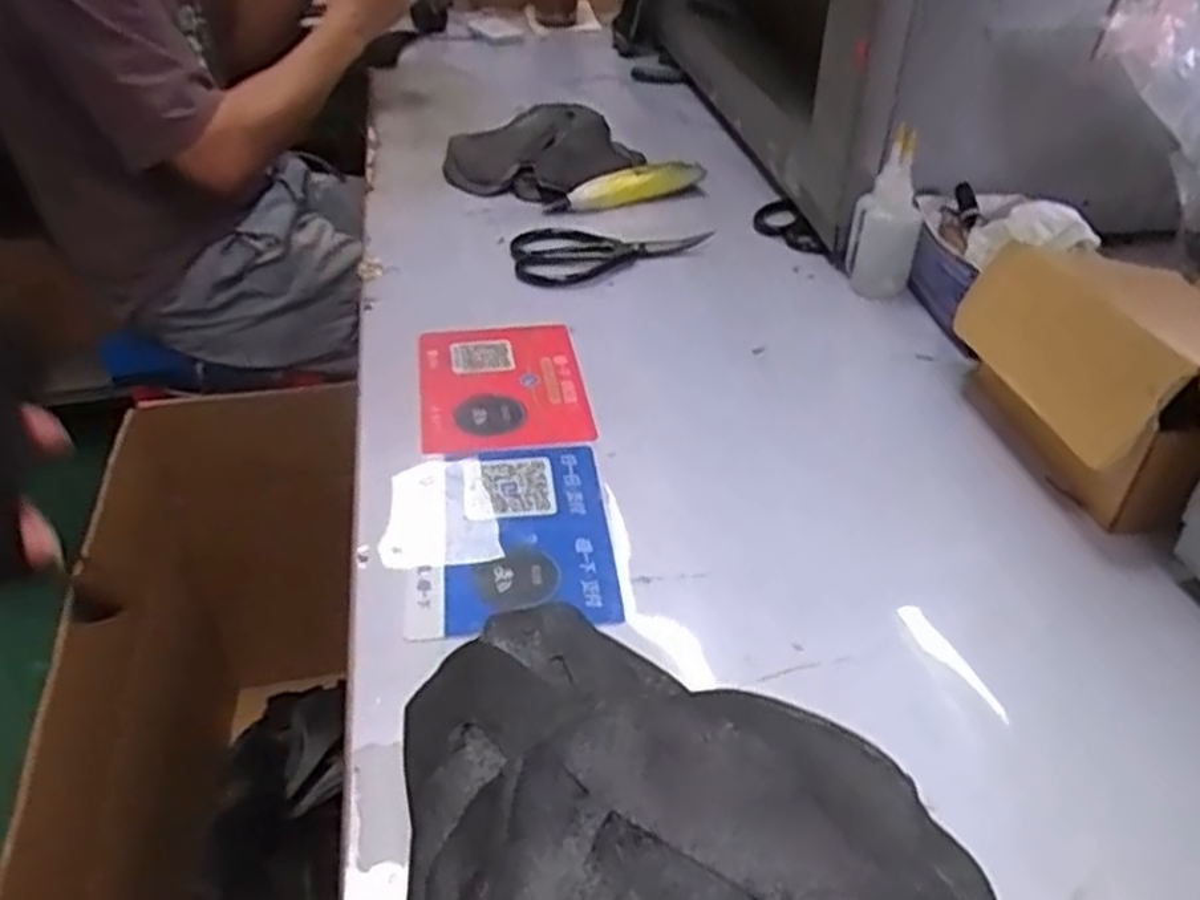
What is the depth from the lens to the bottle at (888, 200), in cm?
76.1
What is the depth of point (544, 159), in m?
1.002
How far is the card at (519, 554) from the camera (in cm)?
55.2
